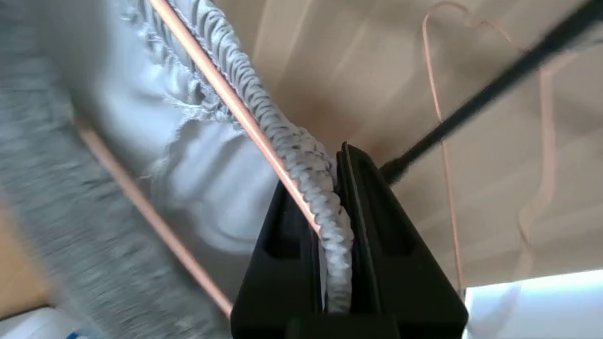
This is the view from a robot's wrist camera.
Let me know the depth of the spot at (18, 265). 89 cm from the camera.
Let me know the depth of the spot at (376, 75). 63 cm from the camera.
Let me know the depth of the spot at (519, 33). 50 cm from the camera.
